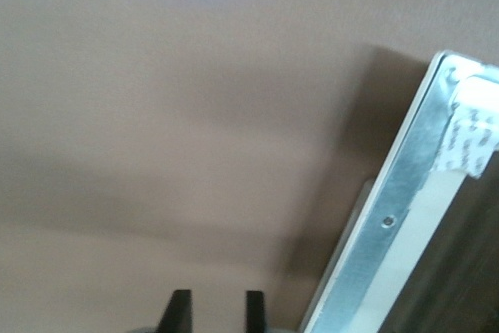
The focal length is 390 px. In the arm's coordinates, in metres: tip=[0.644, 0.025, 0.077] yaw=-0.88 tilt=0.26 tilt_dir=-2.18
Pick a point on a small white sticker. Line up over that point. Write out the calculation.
Small white sticker: at (476, 130)
Where the gripper would land: (222, 209)
Offset right in the picture ≈ 0.122 m
Offset up in the picture ≈ 0.056 m
Picture right, in the arm's axes = (cos(yaw), sin(yaw)) = (cos(-0.88), sin(-0.88)) = (0.637, -0.771)
Picture up, in the arm's axes = (-sin(yaw), cos(yaw)) = (0.771, 0.637)
Move = offset right * picture right + offset up * picture up = 0.122 * (0.637, -0.771) + 0.056 * (0.771, 0.637) = (0.121, -0.058) m
Goal = tip + move = (0.644, 0.025) + (0.121, -0.058) = (0.765, -0.033) m
Length of the move = sqrt(0.121^2 + (-0.058)^2) = 0.134 m
Lined up to begin with (within 0.02 m)? 0.134 >= 0.02, so no
